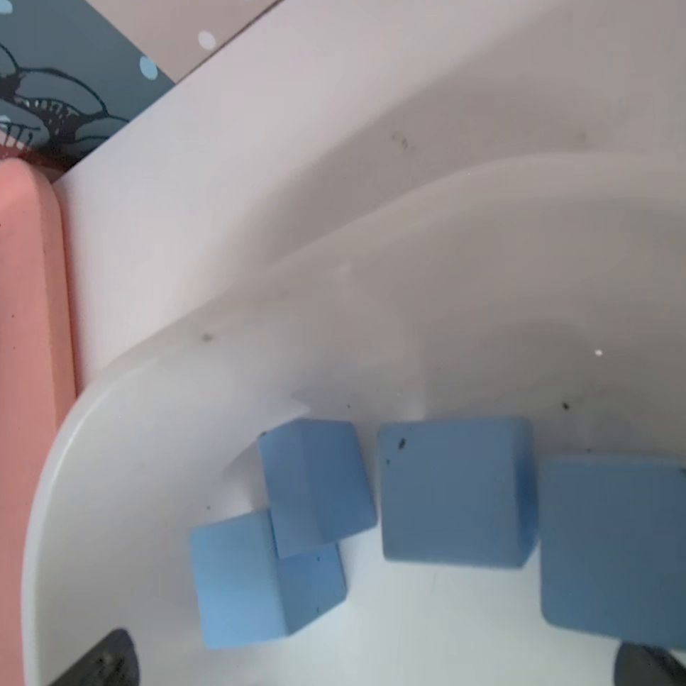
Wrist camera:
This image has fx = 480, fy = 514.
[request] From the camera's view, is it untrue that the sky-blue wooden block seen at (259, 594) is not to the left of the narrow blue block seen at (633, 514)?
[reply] yes
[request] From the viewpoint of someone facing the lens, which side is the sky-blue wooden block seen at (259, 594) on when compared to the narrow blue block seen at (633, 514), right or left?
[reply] right
